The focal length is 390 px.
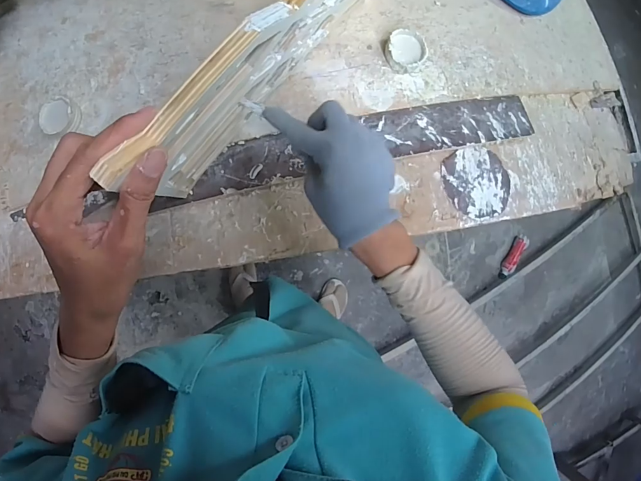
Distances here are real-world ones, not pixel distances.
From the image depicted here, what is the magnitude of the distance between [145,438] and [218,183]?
1.234 feet

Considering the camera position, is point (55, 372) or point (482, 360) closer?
point (55, 372)

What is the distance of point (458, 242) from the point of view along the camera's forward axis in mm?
1460

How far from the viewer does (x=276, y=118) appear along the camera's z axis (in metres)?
0.365

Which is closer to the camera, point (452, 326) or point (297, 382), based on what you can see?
point (297, 382)

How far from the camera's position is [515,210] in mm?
545

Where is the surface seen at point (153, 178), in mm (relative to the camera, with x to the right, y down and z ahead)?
(-93, -36, 204)

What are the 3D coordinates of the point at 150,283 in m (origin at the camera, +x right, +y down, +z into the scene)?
(-0.613, 0.158, 1.321)

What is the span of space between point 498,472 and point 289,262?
1185 millimetres

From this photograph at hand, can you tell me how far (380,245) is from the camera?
34.5cm

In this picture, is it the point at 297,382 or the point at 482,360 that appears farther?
the point at 482,360

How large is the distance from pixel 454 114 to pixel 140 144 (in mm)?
488

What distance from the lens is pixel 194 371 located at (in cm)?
24.2

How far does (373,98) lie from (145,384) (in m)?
0.477

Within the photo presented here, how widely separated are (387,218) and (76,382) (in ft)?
0.963

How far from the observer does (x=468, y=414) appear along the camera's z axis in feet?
1.118

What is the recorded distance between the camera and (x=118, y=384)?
0.736 ft

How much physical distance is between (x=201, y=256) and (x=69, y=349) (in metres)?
0.285

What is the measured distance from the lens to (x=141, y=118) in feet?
0.657

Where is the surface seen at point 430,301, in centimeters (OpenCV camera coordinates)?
(10.3, 5.4, 34.8)

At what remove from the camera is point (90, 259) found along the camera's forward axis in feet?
0.630
